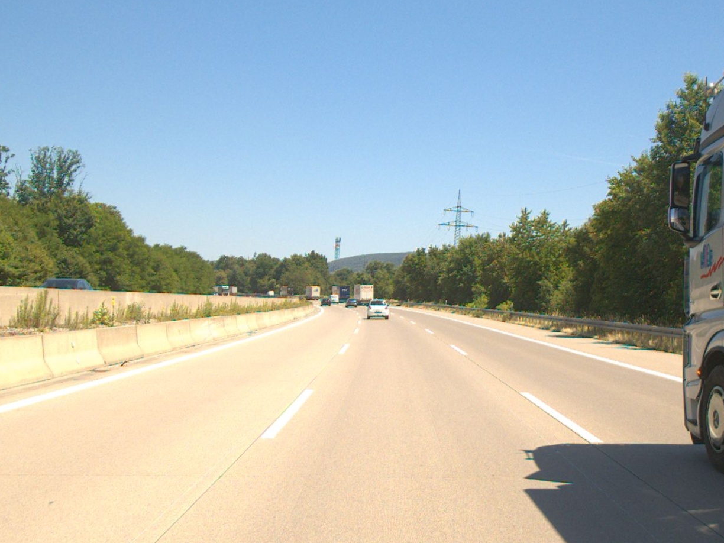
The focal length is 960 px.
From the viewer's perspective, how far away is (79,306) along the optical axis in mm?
28266

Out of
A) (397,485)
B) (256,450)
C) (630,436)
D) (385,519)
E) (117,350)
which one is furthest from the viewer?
(117,350)

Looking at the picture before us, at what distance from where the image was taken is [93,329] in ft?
85.4

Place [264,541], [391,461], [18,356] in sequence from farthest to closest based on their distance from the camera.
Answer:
[18,356], [391,461], [264,541]

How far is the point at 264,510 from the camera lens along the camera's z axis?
282 inches

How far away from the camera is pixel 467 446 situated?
1030 centimetres

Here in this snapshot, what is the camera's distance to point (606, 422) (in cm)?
1248

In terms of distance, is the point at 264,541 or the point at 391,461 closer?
the point at 264,541

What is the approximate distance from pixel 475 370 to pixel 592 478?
13416mm

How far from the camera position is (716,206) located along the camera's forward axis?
8227mm

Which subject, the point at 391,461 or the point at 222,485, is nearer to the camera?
the point at 222,485

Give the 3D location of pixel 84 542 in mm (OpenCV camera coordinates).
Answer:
(-1792, 1672, 6242)

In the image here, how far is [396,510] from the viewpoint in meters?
7.00

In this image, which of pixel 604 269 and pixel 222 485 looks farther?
pixel 604 269

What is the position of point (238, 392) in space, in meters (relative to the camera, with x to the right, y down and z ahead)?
(-2.11, 1.98, 16.47)

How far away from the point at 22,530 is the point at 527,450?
5342mm

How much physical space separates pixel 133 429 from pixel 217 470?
3.24 meters

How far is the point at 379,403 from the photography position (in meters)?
14.8

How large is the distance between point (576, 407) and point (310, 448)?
18.1 feet

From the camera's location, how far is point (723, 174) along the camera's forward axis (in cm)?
833

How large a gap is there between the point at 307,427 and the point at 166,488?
13.0 feet

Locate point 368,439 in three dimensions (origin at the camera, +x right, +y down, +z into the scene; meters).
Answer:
(0.07, 1.81, 10.81)

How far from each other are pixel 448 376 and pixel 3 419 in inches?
391
